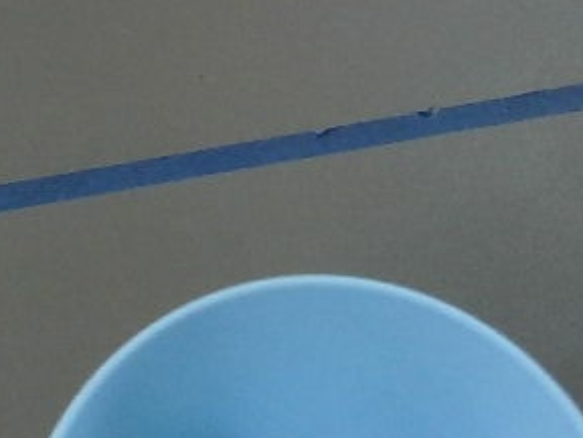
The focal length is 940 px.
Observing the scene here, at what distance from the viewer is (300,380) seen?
14.9 cm

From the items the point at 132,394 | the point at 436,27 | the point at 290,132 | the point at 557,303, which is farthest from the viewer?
the point at 436,27

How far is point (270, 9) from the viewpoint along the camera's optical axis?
30.4 cm

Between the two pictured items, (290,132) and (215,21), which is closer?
(290,132)

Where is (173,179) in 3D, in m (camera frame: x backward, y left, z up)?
(-0.263, 0.033, 0.011)

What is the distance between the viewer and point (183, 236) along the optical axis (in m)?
0.252

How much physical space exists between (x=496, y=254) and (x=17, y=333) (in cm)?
12.5

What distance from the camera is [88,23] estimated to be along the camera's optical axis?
301 millimetres

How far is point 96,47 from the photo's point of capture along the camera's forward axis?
294 millimetres

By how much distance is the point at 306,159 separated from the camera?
267 millimetres

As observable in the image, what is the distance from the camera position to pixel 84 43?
0.296m

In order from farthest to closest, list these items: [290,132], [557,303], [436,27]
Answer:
[436,27]
[290,132]
[557,303]

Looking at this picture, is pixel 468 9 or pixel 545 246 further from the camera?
pixel 468 9

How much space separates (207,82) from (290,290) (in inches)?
6.24

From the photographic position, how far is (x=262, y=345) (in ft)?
0.468

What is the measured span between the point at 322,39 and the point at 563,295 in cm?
11.0

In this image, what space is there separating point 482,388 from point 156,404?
48mm

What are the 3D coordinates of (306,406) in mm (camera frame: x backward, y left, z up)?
(-152, -2, -30)

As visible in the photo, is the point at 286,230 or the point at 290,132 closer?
the point at 286,230

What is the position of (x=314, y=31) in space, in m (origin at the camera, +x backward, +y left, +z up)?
(-0.299, -0.007, 0.059)

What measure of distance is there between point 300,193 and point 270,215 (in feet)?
0.037

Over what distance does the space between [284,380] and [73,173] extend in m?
0.137

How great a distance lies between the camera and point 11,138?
0.272 m
